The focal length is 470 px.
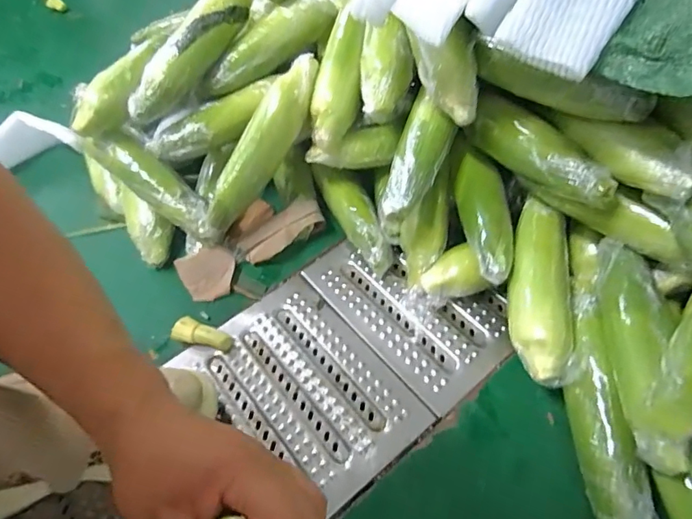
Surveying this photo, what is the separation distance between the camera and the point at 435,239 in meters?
0.545

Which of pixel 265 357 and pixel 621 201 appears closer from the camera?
pixel 621 201

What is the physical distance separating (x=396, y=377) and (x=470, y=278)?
14.3 cm

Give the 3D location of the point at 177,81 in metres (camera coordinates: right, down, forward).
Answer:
(-0.194, -0.205, 0.541)

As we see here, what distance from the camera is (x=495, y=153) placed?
502 mm

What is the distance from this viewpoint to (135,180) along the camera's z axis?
1.918ft

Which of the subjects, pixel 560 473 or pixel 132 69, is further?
pixel 132 69

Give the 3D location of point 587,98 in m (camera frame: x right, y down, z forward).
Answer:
(0.205, -0.137, 0.399)

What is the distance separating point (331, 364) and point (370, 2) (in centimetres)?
36.3

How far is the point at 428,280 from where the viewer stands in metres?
0.537

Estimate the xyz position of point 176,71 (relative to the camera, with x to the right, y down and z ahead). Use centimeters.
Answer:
(-19.3, -21.4, 53.6)

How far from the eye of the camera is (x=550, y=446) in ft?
1.503

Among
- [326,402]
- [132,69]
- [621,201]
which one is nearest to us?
[621,201]

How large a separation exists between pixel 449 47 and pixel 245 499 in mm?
426

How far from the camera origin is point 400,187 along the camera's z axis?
0.489 m

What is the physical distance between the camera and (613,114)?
1.303 ft

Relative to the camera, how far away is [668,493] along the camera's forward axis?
39.2 cm

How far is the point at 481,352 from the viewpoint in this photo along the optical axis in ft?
1.705

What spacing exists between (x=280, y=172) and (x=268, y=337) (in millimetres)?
238

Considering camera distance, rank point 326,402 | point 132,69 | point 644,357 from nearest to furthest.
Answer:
1. point 644,357
2. point 326,402
3. point 132,69

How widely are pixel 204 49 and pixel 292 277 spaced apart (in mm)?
291

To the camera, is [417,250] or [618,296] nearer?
[618,296]

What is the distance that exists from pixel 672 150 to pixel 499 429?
11.61 inches
